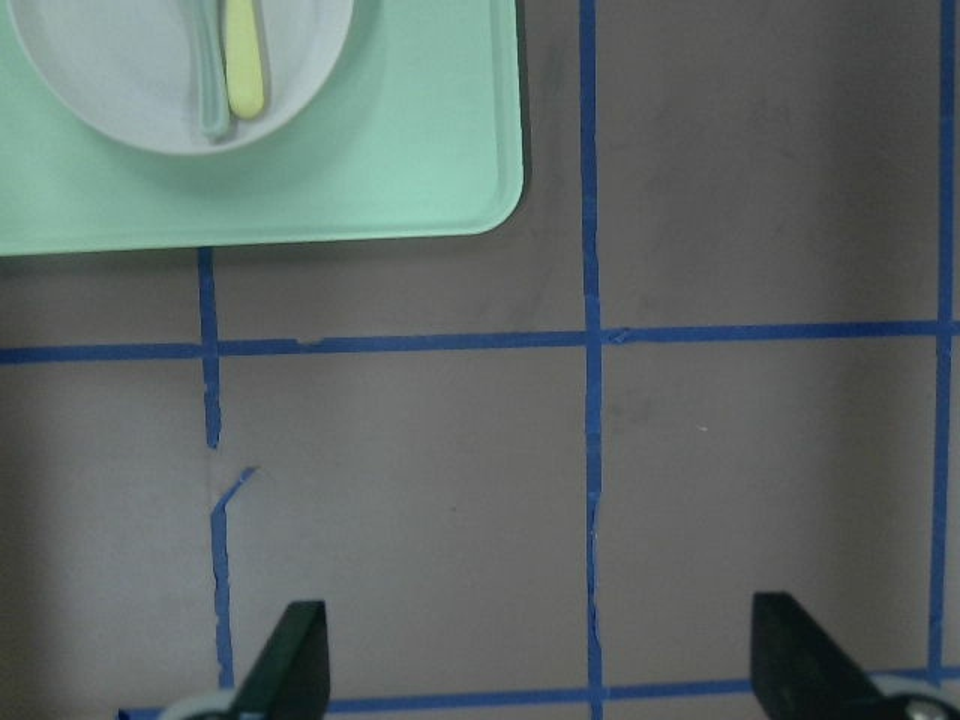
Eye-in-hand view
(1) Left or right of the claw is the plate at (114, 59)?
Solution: Left.
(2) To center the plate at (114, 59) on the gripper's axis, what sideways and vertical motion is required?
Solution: Left: 23.8 centimetres and up: 21.4 centimetres.
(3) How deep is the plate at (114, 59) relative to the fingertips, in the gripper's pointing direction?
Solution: 28.2 centimetres.
